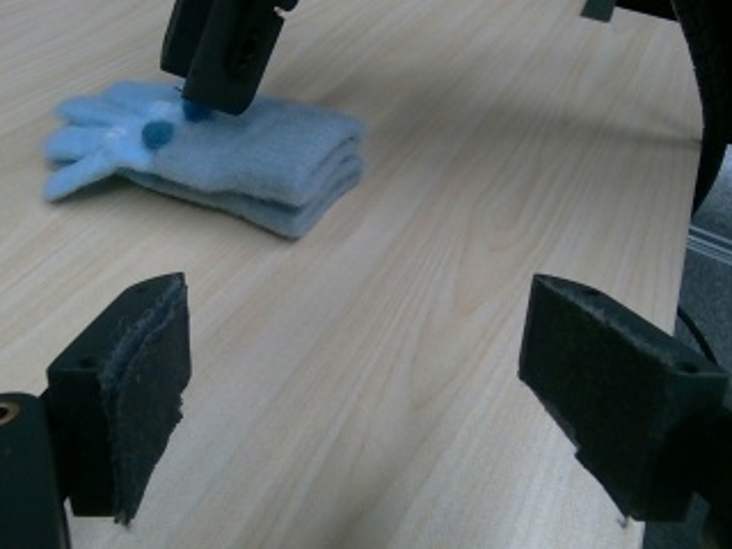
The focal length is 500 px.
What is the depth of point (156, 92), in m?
0.23
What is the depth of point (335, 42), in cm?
31.5
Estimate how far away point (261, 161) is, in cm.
18.7
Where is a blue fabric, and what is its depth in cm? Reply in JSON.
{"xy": [264, 165], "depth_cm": 18.6}
